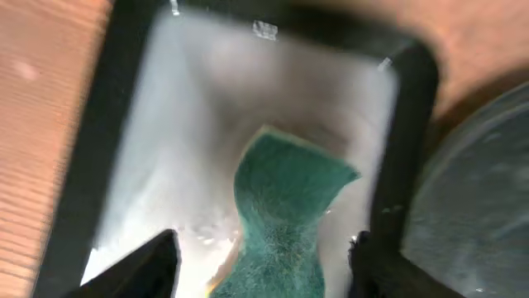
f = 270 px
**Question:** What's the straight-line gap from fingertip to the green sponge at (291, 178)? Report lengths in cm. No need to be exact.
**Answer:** 6 centimetres.

